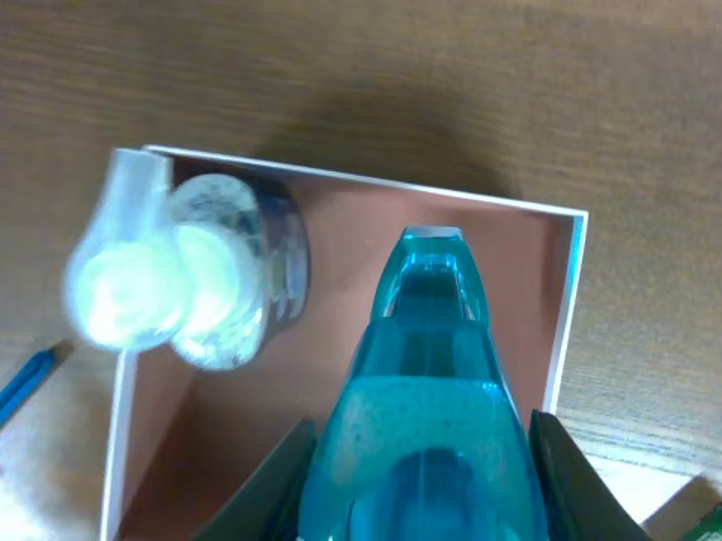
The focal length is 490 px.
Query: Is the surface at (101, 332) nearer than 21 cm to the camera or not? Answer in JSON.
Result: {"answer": true}
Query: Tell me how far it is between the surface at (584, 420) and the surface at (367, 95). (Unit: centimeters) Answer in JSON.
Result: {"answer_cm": 24.2}
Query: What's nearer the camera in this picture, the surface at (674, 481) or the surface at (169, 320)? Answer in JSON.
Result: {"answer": "surface at (169, 320)"}
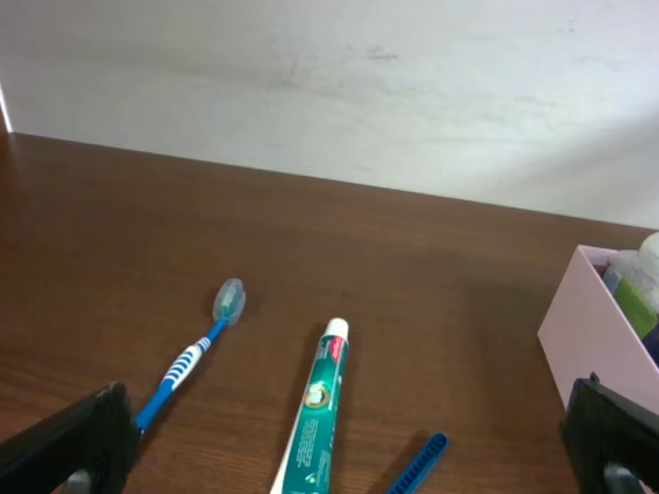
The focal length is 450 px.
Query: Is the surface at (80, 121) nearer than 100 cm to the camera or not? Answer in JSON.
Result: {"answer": true}
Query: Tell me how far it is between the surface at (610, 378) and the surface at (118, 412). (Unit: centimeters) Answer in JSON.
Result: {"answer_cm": 28.6}
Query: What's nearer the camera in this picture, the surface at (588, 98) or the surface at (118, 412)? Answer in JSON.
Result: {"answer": "surface at (118, 412)"}
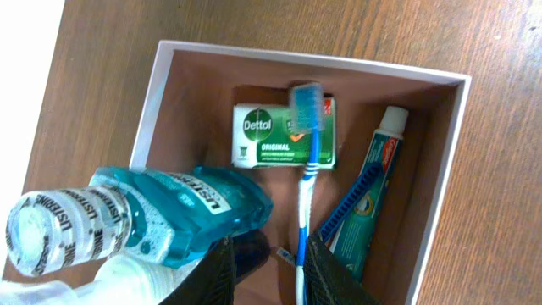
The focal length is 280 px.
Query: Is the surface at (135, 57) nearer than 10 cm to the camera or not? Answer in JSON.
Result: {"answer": false}
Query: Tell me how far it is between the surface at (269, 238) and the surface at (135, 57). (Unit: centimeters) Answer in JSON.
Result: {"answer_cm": 26.1}
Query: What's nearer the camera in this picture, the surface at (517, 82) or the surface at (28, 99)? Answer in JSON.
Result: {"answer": "surface at (517, 82)"}
